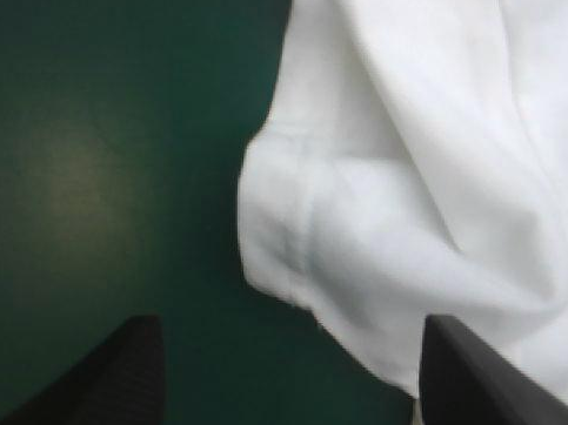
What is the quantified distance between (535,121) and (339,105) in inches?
2.48

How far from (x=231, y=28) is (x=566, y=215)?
0.409ft

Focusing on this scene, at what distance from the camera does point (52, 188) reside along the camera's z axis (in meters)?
0.202

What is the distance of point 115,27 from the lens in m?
0.194

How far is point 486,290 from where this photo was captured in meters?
0.179

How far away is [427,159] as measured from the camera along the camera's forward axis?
17.4 centimetres

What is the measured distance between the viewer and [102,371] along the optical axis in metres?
0.092

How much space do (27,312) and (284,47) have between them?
0.424ft

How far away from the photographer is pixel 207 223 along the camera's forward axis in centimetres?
20.1

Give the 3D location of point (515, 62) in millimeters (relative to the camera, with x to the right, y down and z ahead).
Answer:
(74, -48, 185)

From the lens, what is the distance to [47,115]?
7.83 inches

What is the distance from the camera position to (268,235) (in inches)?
7.42

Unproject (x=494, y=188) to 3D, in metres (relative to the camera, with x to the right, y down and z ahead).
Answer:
(0.062, -0.007, 0.171)

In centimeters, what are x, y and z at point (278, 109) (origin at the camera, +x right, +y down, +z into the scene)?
(-0.2, -3.4, 19.0)

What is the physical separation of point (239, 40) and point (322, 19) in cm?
2.9

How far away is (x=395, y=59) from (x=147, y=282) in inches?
4.43

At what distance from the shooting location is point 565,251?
17.7 centimetres
